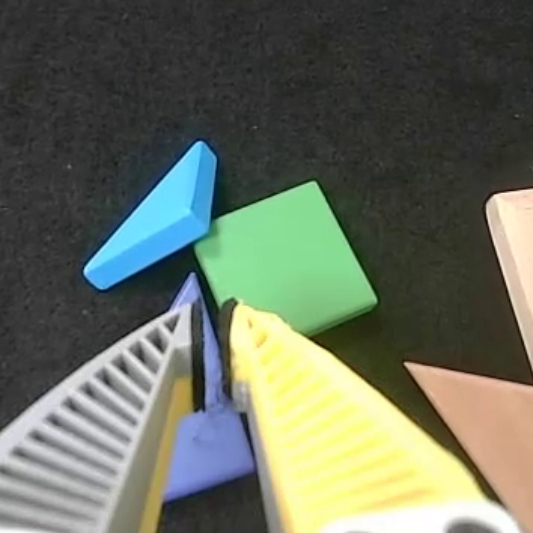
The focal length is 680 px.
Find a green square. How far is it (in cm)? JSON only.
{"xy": [283, 255], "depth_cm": 16.8}
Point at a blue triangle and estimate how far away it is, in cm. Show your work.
Location: (155, 222)
Edge pixels: (112, 286), (216, 171)
Size in pixels = √((216 − 112)² + (286 − 171)²) = 155 px
Real size ≈ 4.0 cm
Distance = focal length × real size / size in pixels = 680 × 4.0 / 155 = 17.5 cm
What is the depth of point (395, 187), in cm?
18.6
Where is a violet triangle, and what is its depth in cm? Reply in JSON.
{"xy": [208, 447], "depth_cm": 14.9}
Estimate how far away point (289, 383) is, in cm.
10.9
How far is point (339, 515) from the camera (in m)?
0.08
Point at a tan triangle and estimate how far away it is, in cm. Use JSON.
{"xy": [494, 425], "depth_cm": 15.6}
